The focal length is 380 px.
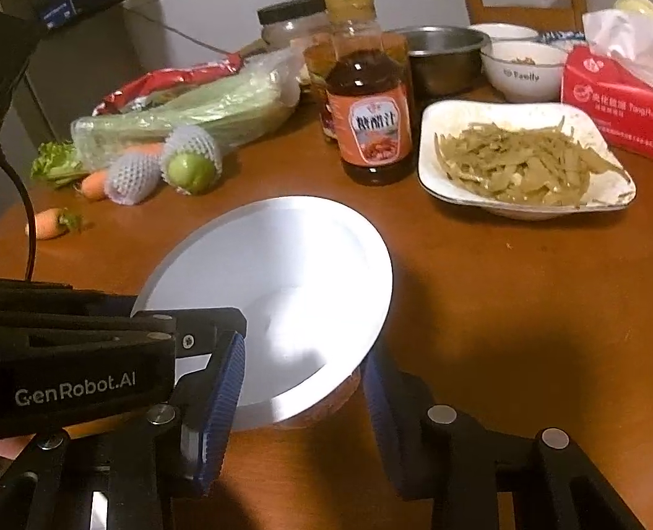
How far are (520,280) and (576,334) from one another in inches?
1.96

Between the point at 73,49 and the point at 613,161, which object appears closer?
the point at 613,161

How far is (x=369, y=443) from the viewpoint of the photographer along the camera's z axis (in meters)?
0.16

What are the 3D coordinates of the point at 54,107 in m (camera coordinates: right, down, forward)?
(-0.740, -0.421, 0.782)

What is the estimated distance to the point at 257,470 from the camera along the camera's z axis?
162 millimetres

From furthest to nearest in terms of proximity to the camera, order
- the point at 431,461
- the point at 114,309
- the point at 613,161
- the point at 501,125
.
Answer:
the point at 501,125 → the point at 613,161 → the point at 114,309 → the point at 431,461

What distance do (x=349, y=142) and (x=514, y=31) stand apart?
0.39 meters

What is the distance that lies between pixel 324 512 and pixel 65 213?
1.299 ft

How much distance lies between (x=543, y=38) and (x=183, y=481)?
589 millimetres

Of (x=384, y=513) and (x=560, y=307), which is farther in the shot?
(x=560, y=307)

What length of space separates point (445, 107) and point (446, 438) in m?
0.31

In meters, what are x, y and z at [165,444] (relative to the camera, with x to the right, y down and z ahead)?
(-0.034, 0.039, 0.071)

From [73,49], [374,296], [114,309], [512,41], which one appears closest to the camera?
[374,296]

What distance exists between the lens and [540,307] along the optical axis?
19.3 cm

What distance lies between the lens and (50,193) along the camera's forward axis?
1.534 ft

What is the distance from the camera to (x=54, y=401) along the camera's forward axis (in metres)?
0.06

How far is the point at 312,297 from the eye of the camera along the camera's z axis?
17.6 centimetres

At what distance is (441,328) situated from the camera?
0.20 m

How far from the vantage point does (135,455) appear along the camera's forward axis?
63 mm

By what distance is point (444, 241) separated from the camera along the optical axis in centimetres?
24.6

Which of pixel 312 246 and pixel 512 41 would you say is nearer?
pixel 312 246

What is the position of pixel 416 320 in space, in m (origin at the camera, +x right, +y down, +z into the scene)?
(0.050, 0.031, 0.208)

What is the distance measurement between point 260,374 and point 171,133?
28.6 cm
